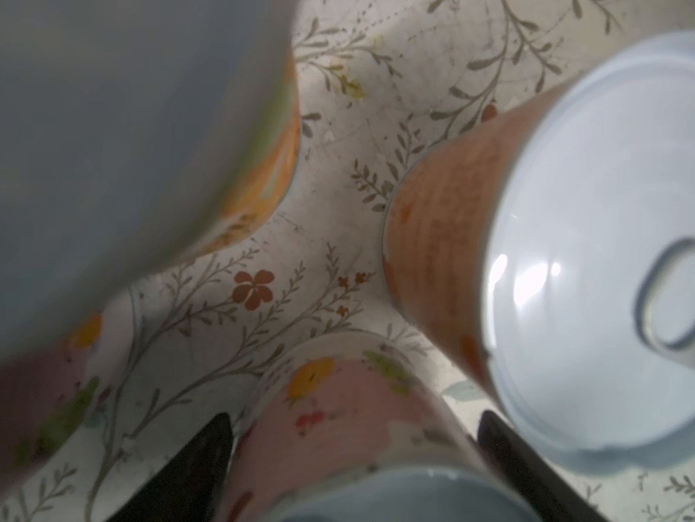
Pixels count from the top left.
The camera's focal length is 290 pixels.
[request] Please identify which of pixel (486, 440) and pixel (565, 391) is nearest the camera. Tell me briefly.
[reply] Should be pixel (565, 391).
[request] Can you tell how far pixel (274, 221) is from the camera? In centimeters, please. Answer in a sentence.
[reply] I'd say 10.0 cm.
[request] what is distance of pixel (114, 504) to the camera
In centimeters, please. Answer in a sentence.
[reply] It's 10.4 cm away.
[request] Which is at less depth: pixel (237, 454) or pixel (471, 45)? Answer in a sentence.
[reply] That would be pixel (237, 454).
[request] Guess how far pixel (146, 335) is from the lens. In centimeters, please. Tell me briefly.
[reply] 9.8 cm or so.
